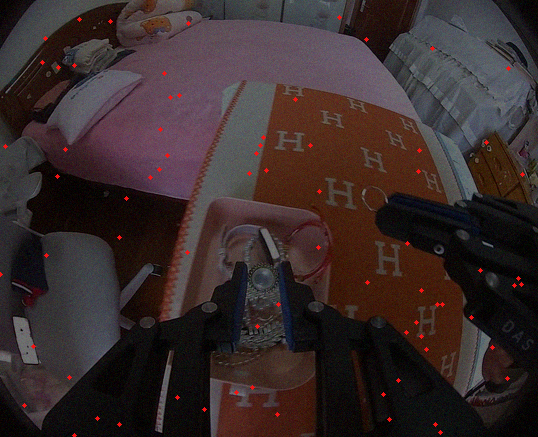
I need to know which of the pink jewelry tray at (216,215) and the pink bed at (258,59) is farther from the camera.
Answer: The pink bed.
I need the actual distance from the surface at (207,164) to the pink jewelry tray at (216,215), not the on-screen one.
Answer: Around 10.4 cm.
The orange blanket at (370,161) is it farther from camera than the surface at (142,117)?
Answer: No.
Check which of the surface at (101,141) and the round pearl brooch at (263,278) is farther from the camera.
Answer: The surface at (101,141).
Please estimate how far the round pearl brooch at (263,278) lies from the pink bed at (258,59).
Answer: Around 97.9 cm.
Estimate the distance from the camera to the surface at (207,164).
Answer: Around 29.1 cm.
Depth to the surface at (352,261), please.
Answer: Around 23.8 cm.
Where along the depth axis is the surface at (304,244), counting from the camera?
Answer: Around 23.4 cm.
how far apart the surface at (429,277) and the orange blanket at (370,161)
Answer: Around 21.9 cm.
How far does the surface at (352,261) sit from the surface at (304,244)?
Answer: Around 6.9 cm.
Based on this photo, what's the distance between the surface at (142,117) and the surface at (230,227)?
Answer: Around 57.2 cm.
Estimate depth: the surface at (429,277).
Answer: Around 22.8 cm.
